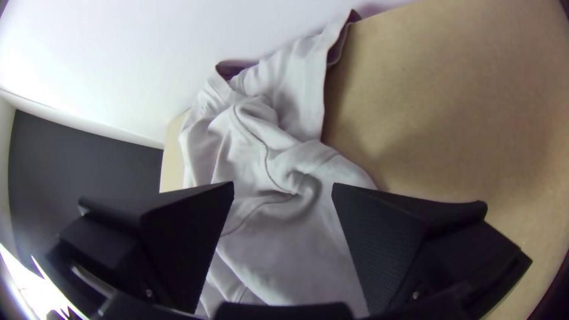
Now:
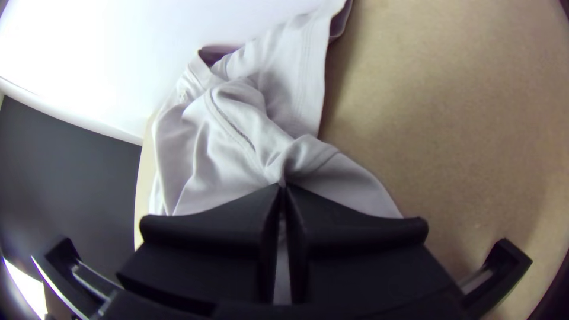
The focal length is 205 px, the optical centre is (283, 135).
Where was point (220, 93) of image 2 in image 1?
[242, 110]
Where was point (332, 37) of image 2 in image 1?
[331, 64]
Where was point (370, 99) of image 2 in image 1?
[359, 116]
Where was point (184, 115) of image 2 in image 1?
[210, 127]
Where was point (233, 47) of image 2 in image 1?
[249, 61]
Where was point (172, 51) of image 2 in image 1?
[190, 66]
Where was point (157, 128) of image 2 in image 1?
[187, 139]
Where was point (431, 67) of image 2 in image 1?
[407, 90]
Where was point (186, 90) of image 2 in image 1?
[208, 102]
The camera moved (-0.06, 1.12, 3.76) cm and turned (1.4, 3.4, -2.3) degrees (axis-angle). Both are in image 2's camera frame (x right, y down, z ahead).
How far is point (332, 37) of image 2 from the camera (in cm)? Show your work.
Match in image 1: (331, 64)
Lens distortion: too large to triangulate
Depth ≈ 11.7 cm
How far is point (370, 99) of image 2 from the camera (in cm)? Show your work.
Match in image 1: (359, 116)
Lens distortion: too large to triangulate
Depth ≈ 9.8 cm
